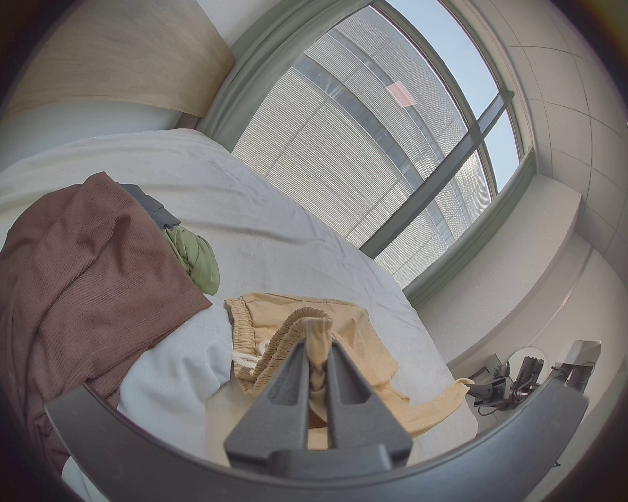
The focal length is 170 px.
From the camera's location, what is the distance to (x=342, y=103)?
2.919 ft

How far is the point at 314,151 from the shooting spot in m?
1.04

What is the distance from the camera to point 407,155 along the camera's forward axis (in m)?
1.14

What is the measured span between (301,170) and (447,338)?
2173 millimetres

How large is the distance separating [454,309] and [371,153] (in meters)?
1.82

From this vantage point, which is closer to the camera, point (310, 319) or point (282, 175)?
point (310, 319)

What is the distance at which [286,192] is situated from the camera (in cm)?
114.9

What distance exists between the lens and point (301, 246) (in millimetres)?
591

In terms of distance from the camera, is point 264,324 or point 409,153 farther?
point 409,153

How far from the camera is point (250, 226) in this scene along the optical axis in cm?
44.0

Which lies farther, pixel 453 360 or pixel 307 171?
pixel 453 360

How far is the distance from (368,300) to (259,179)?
2.688 ft

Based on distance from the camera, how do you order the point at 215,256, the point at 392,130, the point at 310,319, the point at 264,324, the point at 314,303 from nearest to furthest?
1. the point at 310,319
2. the point at 264,324
3. the point at 215,256
4. the point at 314,303
5. the point at 392,130

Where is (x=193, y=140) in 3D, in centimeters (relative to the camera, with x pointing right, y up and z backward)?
(-55.5, 51.6, -58.8)

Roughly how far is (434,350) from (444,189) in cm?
132.0

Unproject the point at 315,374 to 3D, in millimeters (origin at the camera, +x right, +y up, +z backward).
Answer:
(1, -55, -66)

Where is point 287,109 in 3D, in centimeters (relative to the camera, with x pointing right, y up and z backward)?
(-17.1, 89.6, -86.5)

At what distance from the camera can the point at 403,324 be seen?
2.468 feet

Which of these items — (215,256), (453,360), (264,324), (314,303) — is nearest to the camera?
(264,324)

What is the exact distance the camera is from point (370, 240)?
150.3 centimetres

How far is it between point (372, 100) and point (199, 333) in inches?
57.50

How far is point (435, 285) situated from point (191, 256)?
2.17 meters

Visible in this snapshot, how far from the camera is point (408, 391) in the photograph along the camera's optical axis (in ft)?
1.17
